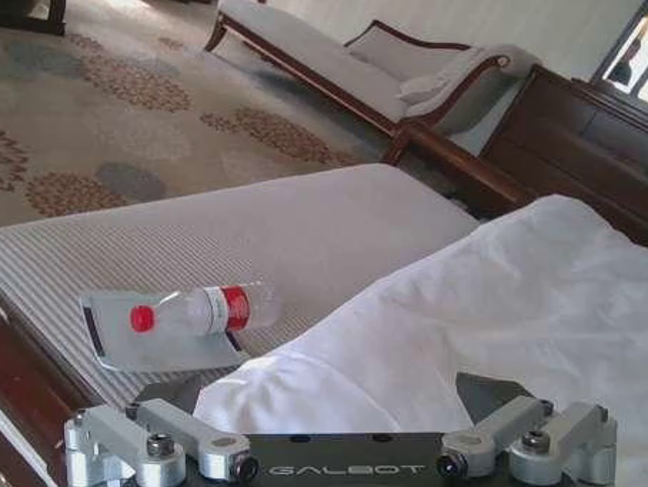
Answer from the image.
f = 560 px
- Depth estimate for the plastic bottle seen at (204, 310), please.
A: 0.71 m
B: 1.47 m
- A: 0.71 m
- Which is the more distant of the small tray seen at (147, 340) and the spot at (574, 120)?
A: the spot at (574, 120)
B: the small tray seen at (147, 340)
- A: the spot at (574, 120)
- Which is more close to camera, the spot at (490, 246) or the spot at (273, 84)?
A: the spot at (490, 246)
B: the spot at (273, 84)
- A: the spot at (490, 246)
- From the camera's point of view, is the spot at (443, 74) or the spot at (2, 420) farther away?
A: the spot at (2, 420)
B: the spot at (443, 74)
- B: the spot at (443, 74)
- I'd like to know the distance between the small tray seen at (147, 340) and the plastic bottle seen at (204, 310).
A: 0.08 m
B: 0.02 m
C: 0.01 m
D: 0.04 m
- A: 0.08 m
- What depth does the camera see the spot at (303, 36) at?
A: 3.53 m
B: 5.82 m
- A: 3.53 m
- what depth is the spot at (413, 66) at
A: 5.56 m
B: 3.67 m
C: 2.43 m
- B: 3.67 m
